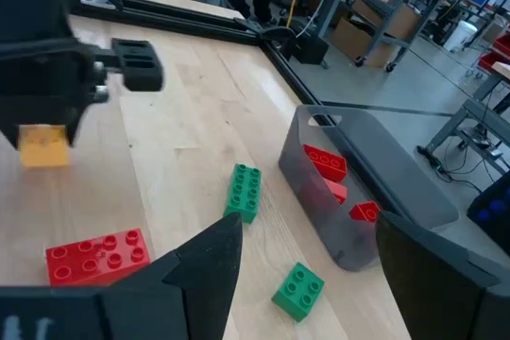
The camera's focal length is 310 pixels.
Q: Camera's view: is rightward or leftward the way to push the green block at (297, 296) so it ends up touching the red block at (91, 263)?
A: Leftward.
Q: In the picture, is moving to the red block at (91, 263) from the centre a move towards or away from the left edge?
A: Towards.
